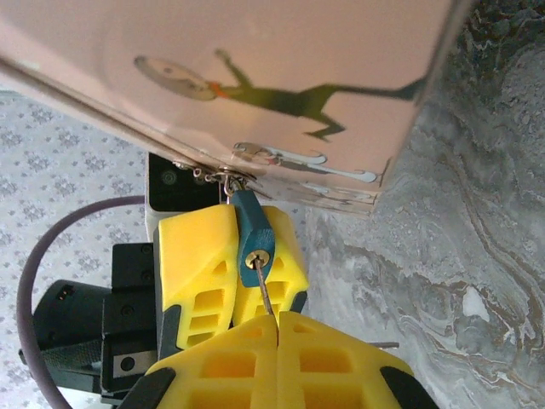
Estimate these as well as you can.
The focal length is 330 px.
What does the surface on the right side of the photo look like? It is a grey surface with a swirling, marble-like pattern.
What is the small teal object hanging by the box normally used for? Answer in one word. Locking
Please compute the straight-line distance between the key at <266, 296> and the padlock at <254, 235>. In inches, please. 0.8 in
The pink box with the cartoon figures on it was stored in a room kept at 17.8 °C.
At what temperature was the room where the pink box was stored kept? The room was kept at 17.8 °C.
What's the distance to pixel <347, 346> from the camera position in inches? 2.8 in
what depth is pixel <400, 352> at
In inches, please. 11.0 in
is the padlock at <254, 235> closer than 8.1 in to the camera yes
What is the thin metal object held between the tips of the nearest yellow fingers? It is a key.
